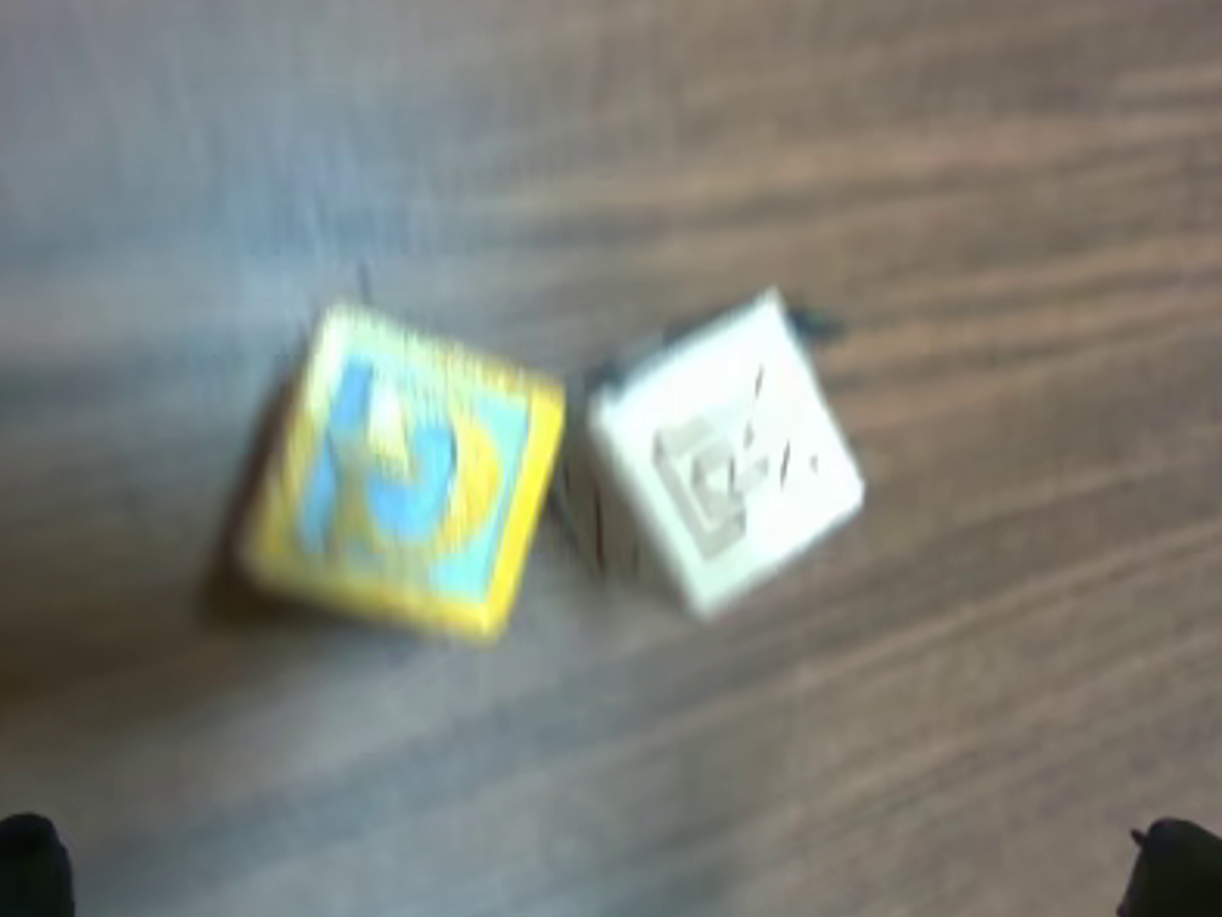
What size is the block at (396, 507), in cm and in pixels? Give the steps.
Physical span ~ 3.1 cm
Opposite edges: (363, 614), (448, 344)
Apparent span = sqrt((448 - 363)**2 + (614 - 344)**2) = 283 px
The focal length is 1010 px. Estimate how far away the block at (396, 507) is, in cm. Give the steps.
Distance = focal length * physical span / apparent span = 1010 * 3.1 / 283 = 11.1 cm
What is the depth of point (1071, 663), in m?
0.19
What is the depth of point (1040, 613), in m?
0.18
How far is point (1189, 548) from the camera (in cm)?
19.9
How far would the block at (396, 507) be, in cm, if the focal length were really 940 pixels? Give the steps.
Distance = focal length * physical span / apparent span = 940 * 3.1 / 283 = 10.3 cm
